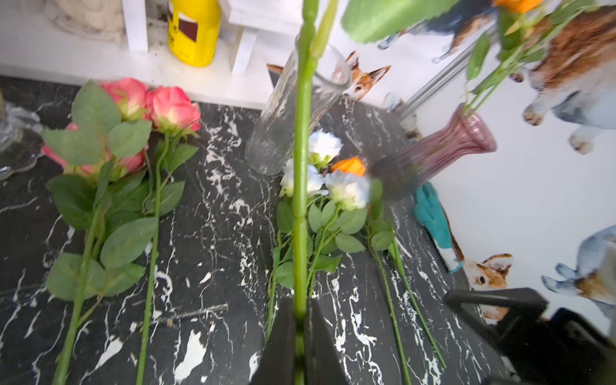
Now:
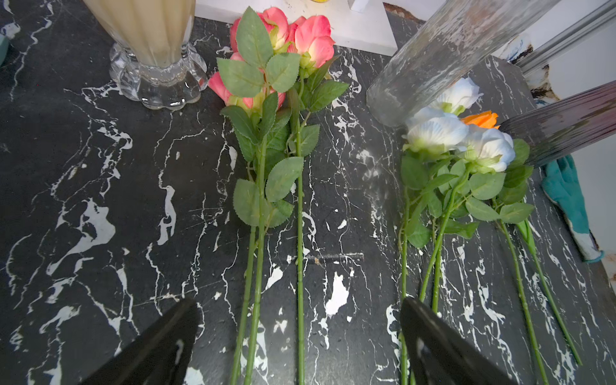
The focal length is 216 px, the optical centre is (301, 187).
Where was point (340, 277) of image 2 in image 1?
[197, 335]
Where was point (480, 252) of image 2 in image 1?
[354, 281]
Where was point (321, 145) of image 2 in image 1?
[189, 200]
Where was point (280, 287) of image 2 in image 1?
[116, 361]
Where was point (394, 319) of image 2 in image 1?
[257, 366]
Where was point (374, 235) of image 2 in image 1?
[243, 283]
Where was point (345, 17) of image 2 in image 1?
[226, 79]
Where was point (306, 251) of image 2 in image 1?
[157, 314]
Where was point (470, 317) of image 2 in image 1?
[341, 346]
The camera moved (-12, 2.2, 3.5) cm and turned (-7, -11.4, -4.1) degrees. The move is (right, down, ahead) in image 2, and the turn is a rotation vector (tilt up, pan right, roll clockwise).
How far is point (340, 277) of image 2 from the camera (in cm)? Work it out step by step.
Match in image 1: (197, 335)
Lens distortion: small, but non-square pixels can throw off triangulation
Depth ≈ 24.4 cm
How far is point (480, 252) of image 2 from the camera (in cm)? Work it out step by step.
Match in image 1: (354, 281)
Lens distortion: small, but non-square pixels can throw off triangulation
Depth ≈ 33.4 cm
